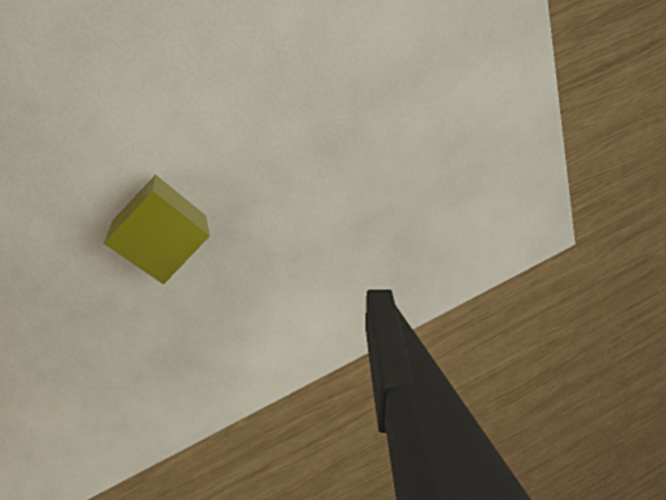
Relative to the camera, the block at <157, 231> sits at a depth of 135 mm.
Between the surface at <508, 102> and the surface at <13, 160>, the lens is nearest to the surface at <13, 160>.
The depth at the surface at <319, 340> is 193 mm.
The camera's distance to the surface at <550, 361> is greater than its distance to the surface at <499, 208> by 1260 mm.
